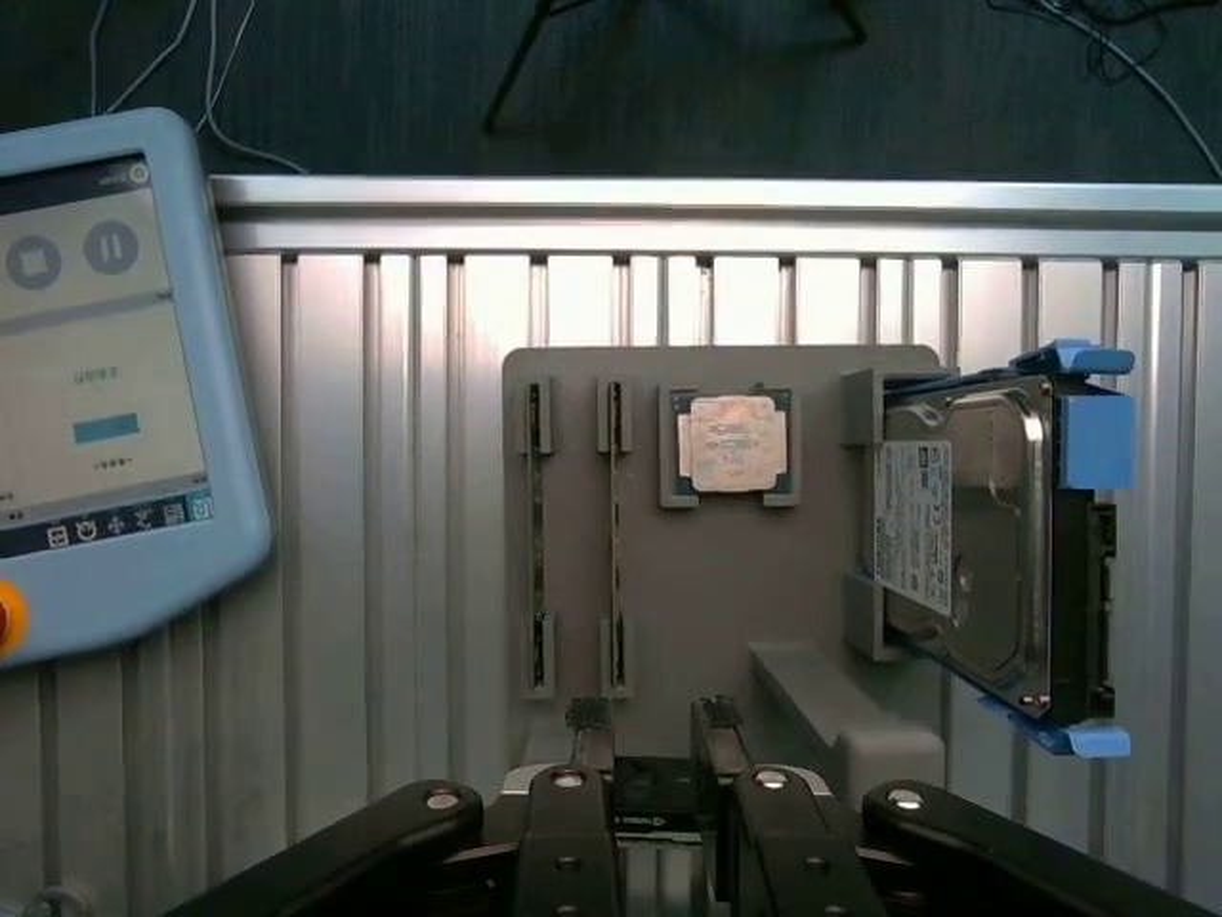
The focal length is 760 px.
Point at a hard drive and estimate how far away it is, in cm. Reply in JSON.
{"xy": [995, 545], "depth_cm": 23.4}
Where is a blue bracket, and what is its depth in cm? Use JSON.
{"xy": [1096, 736], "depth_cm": 20.3}
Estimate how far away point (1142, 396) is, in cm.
36.7
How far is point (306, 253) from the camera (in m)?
0.359
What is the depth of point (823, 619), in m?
0.359
